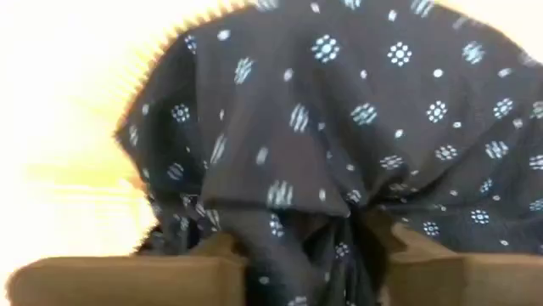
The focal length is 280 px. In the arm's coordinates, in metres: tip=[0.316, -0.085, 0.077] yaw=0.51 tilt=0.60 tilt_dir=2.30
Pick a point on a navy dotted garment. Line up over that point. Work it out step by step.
Navy dotted garment: at (339, 111)
Spot straight below the gripper: (301, 201)
Gap right in the image ≈ 0.014 m
Gap up in the image ≈ 0.025 m
Image right, in the arm's axes = (cos(yaw), sin(yaw)) = (cos(0.51), sin(0.51)) = (0.873, 0.488)
Image up, in the arm's axes = (-sin(yaw), cos(yaw)) = (-0.488, 0.873)
Move = gap right · image right + gap up · image up = 0.014 · (0.873, 0.488) + 0.025 · (-0.488, 0.873) = (0.000, 0.029) m
Target = tip + move = (0.316, -0.085) + (0.000, 0.029) = (0.316, -0.056) m
Distance to move = √(0.000² + 0.029²) = 0.029 m
Already lined up (within 0.02 m)? 0.029 ≥ 0.02, so no
